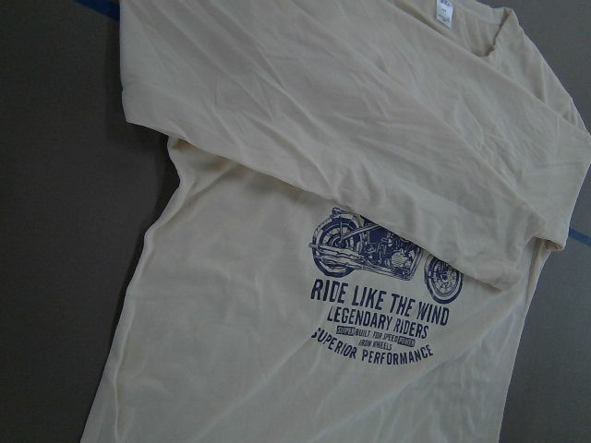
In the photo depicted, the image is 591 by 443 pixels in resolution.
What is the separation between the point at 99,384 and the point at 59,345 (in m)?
0.04

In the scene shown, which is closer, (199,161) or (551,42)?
(199,161)

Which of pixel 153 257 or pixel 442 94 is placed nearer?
pixel 153 257

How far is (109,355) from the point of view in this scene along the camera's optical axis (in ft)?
0.90

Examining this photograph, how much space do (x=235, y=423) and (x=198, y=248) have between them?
0.13 m

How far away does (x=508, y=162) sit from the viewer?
44.5 cm

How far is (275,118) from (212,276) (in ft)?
0.41

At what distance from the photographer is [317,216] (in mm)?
344

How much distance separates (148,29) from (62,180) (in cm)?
11.2

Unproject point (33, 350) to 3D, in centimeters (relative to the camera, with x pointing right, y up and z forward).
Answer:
(-15.7, -7.6, 25.6)

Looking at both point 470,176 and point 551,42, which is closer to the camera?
point 470,176

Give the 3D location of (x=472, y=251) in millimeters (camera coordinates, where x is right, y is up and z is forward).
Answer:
(173, -27, 422)

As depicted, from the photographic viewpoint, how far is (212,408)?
1.004 ft

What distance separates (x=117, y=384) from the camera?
277mm

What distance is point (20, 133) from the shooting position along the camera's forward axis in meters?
0.25

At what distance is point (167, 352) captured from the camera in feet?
0.96

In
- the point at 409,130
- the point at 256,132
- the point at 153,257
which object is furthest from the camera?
the point at 409,130

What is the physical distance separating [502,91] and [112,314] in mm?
415

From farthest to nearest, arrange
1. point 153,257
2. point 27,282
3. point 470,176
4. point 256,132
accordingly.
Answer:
point 470,176, point 256,132, point 153,257, point 27,282

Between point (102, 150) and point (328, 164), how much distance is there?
0.539ft

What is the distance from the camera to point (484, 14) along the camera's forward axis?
0.43 m

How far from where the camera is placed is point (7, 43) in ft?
0.81

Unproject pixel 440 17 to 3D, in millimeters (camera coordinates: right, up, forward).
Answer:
(134, 193, 399)
